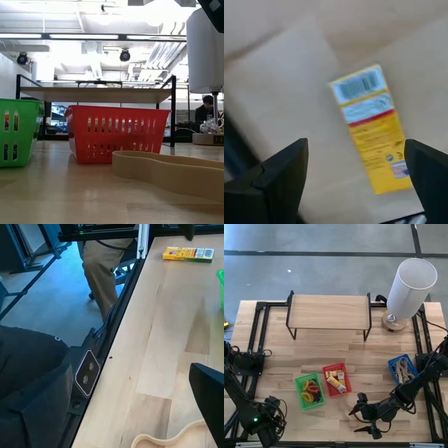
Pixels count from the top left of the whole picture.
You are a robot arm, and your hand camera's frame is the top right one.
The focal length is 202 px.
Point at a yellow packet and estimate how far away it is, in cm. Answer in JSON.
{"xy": [372, 127], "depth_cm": 13.9}
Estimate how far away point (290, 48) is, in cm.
14.3
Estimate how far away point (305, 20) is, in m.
0.135
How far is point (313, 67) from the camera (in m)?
0.145
